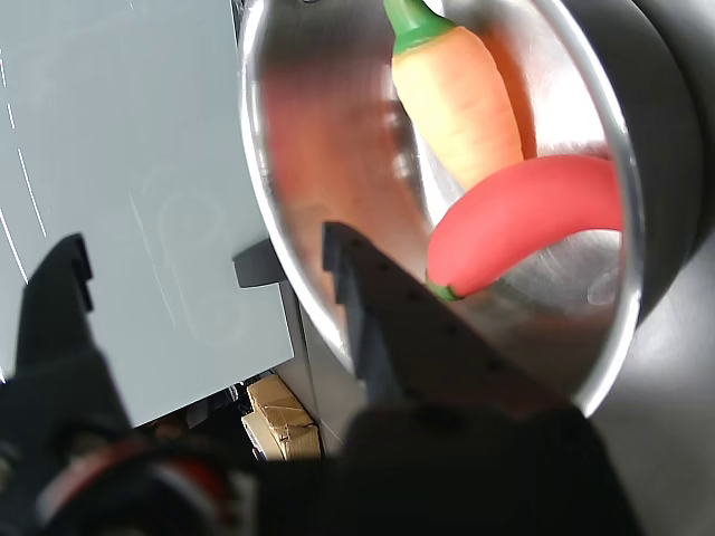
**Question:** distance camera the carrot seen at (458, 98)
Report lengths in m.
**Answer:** Maybe 0.204 m.

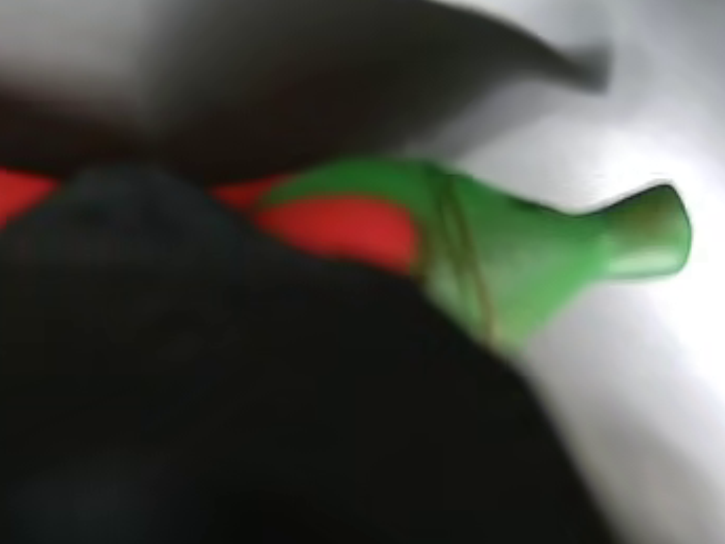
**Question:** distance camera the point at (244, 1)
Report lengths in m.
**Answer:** Maybe 0.109 m.

